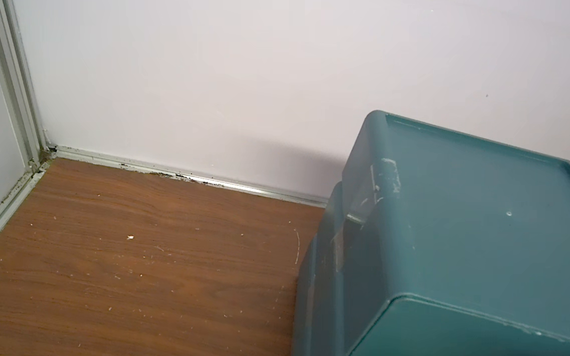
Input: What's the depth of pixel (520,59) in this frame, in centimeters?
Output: 49.8 centimetres
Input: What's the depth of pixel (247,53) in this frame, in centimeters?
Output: 48.1 centimetres
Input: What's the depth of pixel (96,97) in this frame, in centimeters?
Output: 50.2 centimetres
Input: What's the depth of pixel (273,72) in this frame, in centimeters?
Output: 49.6 centimetres
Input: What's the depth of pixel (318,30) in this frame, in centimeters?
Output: 46.9 centimetres
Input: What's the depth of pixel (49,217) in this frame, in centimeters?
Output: 41.0 centimetres
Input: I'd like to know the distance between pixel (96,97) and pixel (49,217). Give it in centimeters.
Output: 19.2 centimetres
